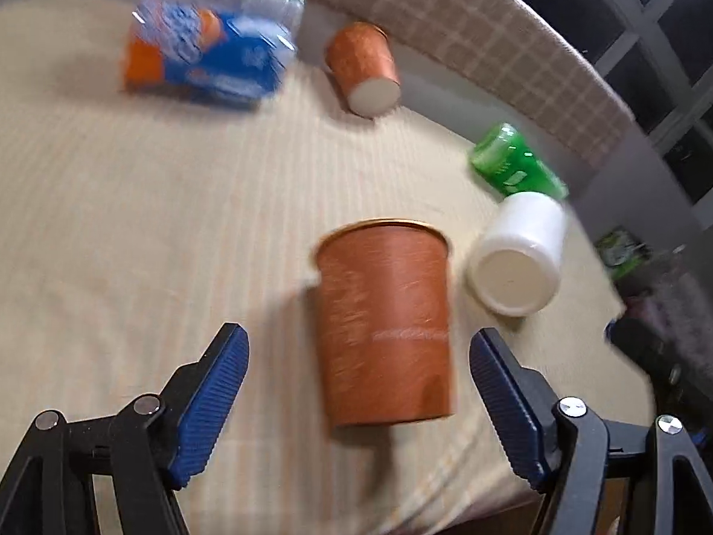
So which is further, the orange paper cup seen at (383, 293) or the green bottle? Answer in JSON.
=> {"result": "green bottle"}
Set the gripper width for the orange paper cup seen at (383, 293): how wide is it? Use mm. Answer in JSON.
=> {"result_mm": 58}
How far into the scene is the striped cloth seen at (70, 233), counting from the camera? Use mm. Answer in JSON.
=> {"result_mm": 145}
